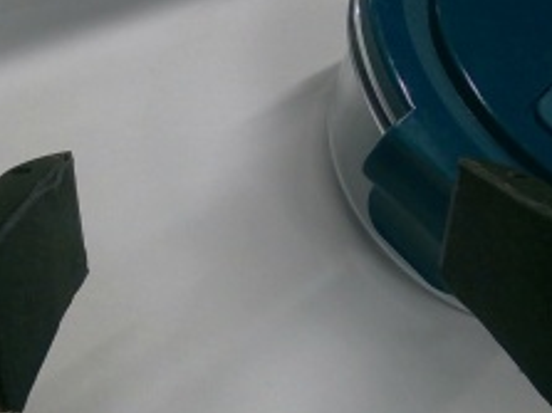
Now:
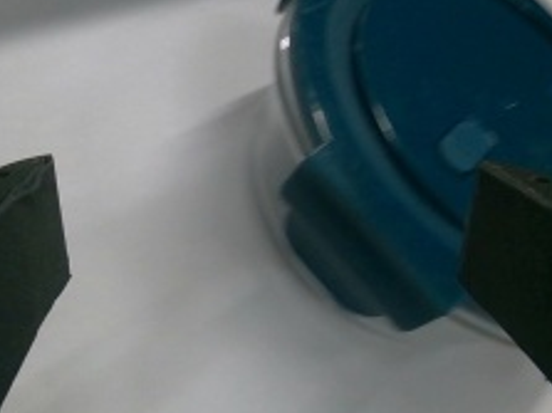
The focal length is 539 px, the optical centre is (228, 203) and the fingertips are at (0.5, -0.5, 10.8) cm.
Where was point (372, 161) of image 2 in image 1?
[463, 128]
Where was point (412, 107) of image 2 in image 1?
[502, 68]
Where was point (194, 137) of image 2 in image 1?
[263, 121]
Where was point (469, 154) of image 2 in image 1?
out of view
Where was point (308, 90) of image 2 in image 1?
[385, 57]
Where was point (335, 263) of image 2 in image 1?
[428, 241]
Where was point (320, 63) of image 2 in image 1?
[397, 28]
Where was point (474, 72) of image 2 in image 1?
out of view
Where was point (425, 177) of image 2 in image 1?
[523, 142]
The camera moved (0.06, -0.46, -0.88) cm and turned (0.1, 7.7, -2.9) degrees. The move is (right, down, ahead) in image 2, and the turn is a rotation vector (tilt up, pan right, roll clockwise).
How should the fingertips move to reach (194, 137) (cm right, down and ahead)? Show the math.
Same point in image 1: (263, 121)
Lens distortion: small
Corrected for the turn = (263, 121) rotated by (-0.1, -7.7, 2.9) degrees = (195, 122)
Shift in y = 122 − 137 = -15 px
Pixels from centre = 122 − 203 = -81 px
Depth = (focal length × move down − pixels from centre × move ahead) ÷ shift = (539 × (-0.46) − (-81) × (-0.88)) ÷ (-15) = (-247.94 − 71.28) ÷ (-15) = -319.22 ÷ (-15) = 21.3 cm
Right of the camera = (x − centre x) × depth ÷ focal length = (194 − 228) × 21.3 ÷ 539 = -1.3 cm
Down from the camera = (y − centre y) × depth ÷ focal length = (137 − 203) × 21.3 ÷ 539 = -2.6 cm
From the fingertips = (right, down, depth) − fingertips = (-1.3, -2.6, 21.3) − (0.5, -0.5, 10.8) = (-1.8, -2.1, 10.5) cm
Between the fingers? no
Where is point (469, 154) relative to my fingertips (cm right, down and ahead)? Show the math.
Same point in image 1: out of view, so can't triangulate
Estimated depth ≈ 15.2 cm
Right of the camera = (x − centre x) × depth ÷ focal length = (469 − 228) × 15.2 ÷ 539 = 6.8 cm
Down from the camera = (y − centre y) × depth ÷ focal length = (154 − 203) × 15.2 ÷ 539 = -1.4 cm
From the fingertips = (right, down, depth) − fingertips = (6.8, -1.4, 15.2) − (0.5, -0.5, 10.8) = (6.3, -0.9, 4.4) cm
Between the fingers? no
